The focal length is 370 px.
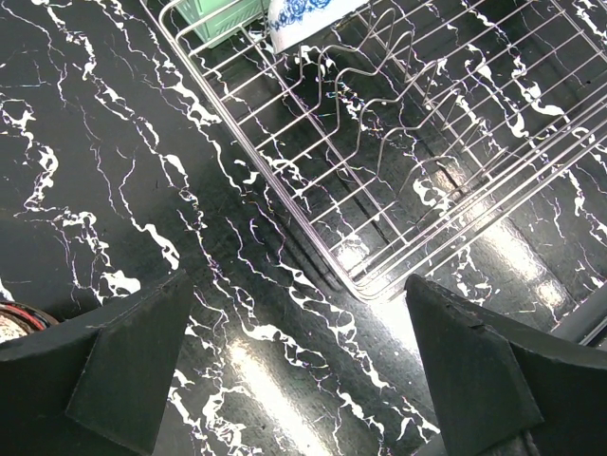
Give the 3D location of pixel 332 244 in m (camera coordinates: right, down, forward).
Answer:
(0.027, 0.013, 0.369)

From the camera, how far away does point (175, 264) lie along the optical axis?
35.7 cm

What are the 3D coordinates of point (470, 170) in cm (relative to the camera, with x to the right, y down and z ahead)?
(17.5, -6.4, 38.8)

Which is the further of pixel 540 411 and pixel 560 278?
pixel 560 278

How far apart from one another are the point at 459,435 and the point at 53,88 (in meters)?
0.456

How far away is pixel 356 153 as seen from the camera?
0.384 m

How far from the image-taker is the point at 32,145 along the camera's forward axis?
366 millimetres

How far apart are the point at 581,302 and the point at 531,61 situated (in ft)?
0.881

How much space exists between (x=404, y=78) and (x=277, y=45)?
15.9cm

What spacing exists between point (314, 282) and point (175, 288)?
243 mm

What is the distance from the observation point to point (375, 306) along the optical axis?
0.361 m

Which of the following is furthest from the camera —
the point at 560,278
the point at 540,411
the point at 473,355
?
the point at 560,278

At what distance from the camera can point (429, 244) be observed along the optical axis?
1.227ft

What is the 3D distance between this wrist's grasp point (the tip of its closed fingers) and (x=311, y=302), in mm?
216

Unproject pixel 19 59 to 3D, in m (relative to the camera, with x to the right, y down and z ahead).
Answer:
(-0.296, -0.178, 0.380)

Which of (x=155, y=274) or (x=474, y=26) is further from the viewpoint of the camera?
(x=474, y=26)

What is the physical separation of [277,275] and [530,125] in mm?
318

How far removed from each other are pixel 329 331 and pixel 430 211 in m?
0.157

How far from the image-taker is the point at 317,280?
362 millimetres

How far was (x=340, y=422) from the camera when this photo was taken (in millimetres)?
344

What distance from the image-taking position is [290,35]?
293 millimetres

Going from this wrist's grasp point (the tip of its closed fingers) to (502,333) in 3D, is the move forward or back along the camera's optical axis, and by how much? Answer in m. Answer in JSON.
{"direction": "back", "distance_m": 0.063}

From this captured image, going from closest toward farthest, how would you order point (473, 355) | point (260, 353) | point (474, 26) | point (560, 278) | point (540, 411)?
1. point (540, 411)
2. point (473, 355)
3. point (260, 353)
4. point (560, 278)
5. point (474, 26)

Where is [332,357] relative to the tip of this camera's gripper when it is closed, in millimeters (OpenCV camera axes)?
(28, 101, 203)

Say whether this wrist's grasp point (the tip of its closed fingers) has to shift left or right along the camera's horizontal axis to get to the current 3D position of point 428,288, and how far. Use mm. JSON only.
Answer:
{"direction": "right", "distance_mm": 45}

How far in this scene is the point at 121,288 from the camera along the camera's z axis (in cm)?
35.1

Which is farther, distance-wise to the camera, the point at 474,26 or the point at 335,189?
the point at 474,26
